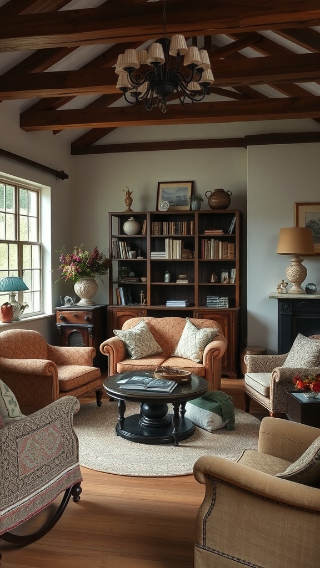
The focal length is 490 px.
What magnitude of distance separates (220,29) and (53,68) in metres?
2.47

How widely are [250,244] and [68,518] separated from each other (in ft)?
14.8

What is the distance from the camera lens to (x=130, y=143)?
724 cm

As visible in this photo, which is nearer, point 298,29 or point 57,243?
point 298,29

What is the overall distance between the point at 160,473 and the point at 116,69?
9.36ft

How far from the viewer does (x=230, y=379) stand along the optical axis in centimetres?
644

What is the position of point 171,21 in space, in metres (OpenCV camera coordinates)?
(0.08, -1.89, 3.55)

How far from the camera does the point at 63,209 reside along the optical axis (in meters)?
7.18

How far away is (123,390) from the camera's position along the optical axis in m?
3.98

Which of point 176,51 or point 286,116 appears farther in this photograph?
point 286,116

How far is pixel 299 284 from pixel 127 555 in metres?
4.42

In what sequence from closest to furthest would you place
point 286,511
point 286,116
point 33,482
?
1. point 286,511
2. point 33,482
3. point 286,116

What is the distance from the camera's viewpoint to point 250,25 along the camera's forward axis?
362 centimetres

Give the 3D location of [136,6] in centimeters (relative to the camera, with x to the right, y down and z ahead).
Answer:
(-17, -199, 355)

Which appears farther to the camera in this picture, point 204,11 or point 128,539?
point 204,11

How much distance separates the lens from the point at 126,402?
537cm

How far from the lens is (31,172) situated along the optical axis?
6.16 meters

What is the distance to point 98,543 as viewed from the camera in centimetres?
264

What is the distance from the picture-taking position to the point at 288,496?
77.4 inches

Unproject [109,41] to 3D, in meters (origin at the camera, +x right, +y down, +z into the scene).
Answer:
(-0.39, -1.87, 3.80)

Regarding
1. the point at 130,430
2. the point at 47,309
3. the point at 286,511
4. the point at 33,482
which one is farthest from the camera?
the point at 47,309

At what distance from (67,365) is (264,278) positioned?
9.62 feet

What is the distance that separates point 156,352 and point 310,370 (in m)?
1.82
